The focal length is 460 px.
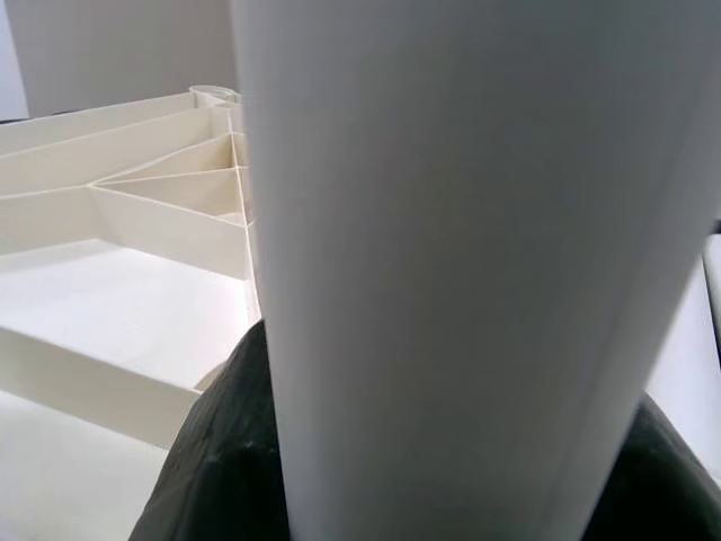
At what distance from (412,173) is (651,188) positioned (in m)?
0.027

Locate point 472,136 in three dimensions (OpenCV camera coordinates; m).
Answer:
(0.011, -0.012, 0.043)

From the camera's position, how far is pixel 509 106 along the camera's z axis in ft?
0.138

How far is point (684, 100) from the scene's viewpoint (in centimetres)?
4.6

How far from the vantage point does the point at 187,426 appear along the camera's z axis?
6.4cm

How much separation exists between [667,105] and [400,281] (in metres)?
0.032

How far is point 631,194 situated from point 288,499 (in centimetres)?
5.6

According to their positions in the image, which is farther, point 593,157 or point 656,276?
point 656,276

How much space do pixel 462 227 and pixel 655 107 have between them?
2.2 cm

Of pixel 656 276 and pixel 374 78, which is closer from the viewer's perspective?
pixel 374 78

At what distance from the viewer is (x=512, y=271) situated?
49 mm

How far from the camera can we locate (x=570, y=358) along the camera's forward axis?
2.20 inches

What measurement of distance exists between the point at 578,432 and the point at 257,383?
0.143 ft

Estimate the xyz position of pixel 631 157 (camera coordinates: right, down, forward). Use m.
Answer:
(0.027, -0.011, 0.046)

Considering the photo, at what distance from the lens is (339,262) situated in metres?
0.052

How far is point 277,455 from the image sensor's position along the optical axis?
2.30 inches

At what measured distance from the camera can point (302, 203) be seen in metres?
0.052

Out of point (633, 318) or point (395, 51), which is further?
point (633, 318)

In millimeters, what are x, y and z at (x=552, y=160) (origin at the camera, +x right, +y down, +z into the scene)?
(19, -10, 44)

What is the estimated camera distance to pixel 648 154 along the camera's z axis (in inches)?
1.85
